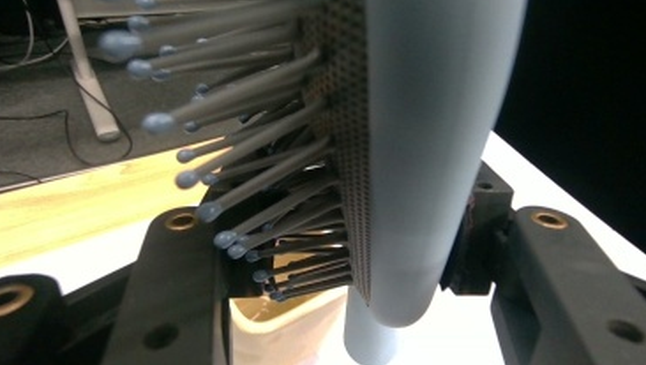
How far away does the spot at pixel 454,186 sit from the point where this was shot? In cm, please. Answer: 6.0 cm
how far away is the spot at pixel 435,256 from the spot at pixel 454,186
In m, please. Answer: 0.019 m
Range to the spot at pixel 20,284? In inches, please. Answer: 2.5 in
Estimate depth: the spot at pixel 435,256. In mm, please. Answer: 74 mm
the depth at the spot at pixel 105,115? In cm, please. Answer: 133.1 cm
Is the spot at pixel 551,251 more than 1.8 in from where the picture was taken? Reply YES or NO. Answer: YES
